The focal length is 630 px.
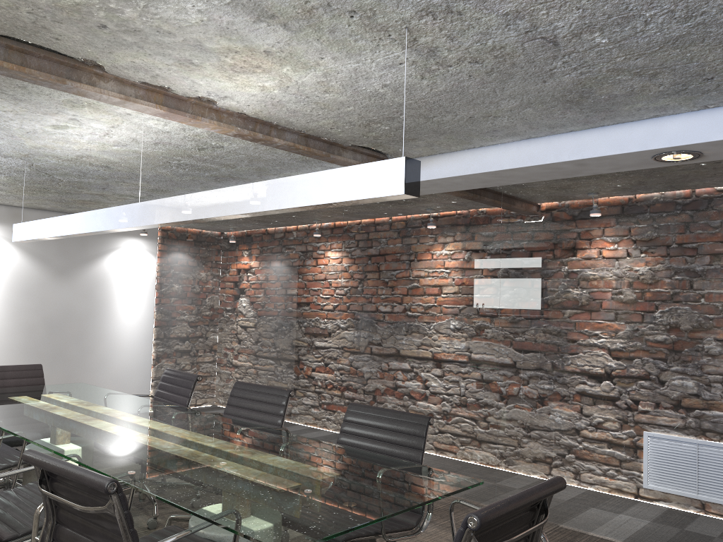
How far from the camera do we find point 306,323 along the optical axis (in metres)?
5.44

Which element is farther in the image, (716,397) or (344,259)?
(344,259)

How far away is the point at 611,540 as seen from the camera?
3.57 meters

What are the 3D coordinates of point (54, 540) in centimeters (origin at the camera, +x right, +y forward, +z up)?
(-93, 191, -82)

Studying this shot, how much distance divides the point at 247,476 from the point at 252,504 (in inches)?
11.9

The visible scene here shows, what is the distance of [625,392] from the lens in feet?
11.8

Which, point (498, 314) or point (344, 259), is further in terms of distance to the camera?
point (344, 259)

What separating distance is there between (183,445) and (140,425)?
49cm

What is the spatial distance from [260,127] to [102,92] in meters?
0.79

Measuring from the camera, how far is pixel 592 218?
3.80 meters

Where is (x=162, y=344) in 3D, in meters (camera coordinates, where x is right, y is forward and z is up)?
(-2.23, 7.00, -0.82)

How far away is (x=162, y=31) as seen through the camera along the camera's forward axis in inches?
78.7

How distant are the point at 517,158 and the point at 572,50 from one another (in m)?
1.13

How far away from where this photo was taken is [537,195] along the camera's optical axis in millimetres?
4044

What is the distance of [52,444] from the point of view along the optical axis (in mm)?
2468

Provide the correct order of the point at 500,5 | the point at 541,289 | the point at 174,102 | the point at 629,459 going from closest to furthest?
the point at 500,5
the point at 174,102
the point at 629,459
the point at 541,289

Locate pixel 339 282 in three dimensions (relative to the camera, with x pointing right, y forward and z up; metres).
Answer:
(-0.18, 5.20, -0.10)

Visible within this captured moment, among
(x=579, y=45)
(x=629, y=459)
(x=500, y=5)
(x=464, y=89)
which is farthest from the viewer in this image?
(x=629, y=459)

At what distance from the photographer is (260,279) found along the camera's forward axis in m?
5.90

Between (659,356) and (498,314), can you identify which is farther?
(498,314)

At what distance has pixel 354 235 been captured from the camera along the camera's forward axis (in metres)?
5.12

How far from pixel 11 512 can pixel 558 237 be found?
3.22 metres

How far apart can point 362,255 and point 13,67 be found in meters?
3.20
